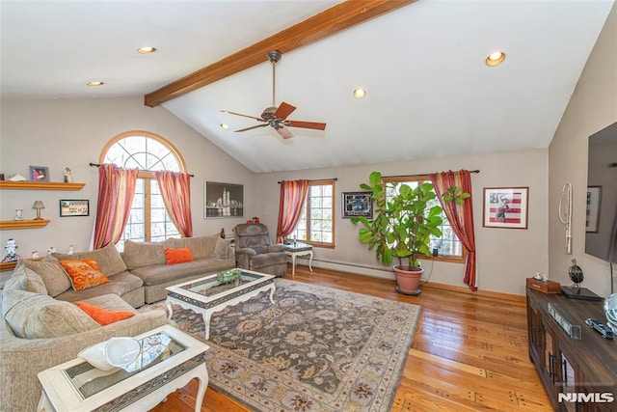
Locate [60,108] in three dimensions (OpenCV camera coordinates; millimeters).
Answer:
(-3785, -1485, 3789)

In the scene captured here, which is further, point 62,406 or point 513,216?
point 513,216

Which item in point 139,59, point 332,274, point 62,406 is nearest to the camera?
point 62,406

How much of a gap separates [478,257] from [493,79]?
9.31ft

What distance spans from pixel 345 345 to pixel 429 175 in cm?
339

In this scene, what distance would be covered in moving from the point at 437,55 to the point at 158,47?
305 centimetres

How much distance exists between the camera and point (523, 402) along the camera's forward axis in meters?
1.96

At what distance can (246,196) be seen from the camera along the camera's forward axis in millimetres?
6902

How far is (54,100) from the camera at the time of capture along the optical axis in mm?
3756

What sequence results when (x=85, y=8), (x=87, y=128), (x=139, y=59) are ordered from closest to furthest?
1. (x=85, y=8)
2. (x=139, y=59)
3. (x=87, y=128)

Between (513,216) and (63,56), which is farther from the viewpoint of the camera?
(513,216)

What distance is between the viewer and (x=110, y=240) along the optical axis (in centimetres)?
423

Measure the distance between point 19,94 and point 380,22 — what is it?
4.52m

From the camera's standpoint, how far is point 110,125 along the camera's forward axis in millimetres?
4316

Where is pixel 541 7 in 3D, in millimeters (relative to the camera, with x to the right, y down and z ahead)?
(2026, -1728, 2162)

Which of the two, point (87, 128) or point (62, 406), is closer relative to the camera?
point (62, 406)

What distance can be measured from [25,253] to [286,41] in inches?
180

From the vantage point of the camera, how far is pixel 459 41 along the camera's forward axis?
101 inches

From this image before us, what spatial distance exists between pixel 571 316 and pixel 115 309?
159 inches

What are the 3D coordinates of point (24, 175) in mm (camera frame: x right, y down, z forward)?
(-3988, -433, 3490)

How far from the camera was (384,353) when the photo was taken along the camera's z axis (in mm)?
2576

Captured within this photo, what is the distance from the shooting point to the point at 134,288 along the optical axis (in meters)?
3.58

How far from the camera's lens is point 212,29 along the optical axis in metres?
2.50
